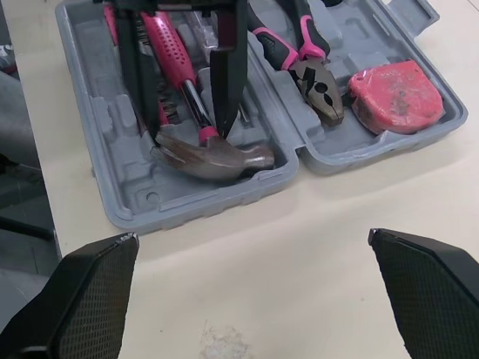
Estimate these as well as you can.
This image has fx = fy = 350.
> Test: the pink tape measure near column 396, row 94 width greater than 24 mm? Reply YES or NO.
YES
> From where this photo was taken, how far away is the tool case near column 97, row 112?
about 227 mm
